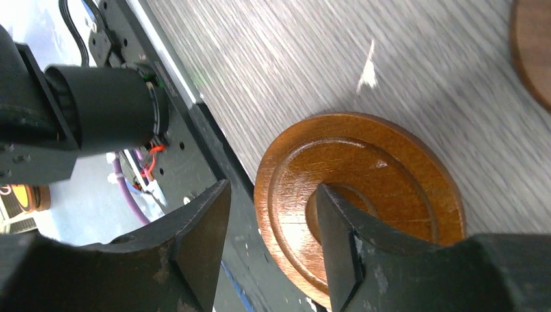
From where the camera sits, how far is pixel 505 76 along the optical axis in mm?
100

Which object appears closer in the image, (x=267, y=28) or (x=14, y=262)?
(x=14, y=262)

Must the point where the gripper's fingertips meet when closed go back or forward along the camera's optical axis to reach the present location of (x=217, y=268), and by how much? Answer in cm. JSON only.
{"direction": "back", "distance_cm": 3.1}

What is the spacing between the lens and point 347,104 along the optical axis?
5.40 inches

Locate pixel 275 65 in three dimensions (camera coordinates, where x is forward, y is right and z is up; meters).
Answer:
(0.157, -0.001, 0.051)

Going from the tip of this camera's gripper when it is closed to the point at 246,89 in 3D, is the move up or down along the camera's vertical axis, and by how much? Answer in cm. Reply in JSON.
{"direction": "up", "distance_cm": 5.9}

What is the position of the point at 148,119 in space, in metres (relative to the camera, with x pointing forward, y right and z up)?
(0.200, -0.092, 0.027)

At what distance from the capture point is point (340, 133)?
0.132 metres

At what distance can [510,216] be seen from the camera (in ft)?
0.354

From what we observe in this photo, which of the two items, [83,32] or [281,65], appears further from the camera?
[83,32]

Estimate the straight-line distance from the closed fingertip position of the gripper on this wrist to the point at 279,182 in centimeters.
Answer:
1.0

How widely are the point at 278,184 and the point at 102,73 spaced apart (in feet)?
0.458

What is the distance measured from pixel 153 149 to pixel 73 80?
0.222 feet

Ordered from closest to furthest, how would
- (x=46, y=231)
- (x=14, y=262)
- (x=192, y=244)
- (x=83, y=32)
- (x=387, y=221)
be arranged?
(x=14, y=262) → (x=192, y=244) → (x=387, y=221) → (x=83, y=32) → (x=46, y=231)

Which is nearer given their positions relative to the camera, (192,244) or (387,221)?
(192,244)

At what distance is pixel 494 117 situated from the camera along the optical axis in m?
0.105

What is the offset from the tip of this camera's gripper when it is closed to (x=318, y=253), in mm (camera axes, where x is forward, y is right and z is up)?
(4, 26, -36)

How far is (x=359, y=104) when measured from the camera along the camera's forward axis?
134 mm

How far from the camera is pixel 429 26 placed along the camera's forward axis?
0.363 feet

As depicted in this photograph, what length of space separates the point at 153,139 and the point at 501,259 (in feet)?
0.725

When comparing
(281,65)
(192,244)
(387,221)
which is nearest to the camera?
(192,244)

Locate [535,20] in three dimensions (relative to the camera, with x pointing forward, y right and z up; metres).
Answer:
(0.089, 0.082, 0.043)

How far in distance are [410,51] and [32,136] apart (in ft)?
0.598

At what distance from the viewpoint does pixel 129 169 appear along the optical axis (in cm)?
27.2

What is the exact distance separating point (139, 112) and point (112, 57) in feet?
0.254

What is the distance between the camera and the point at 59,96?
0.165 meters
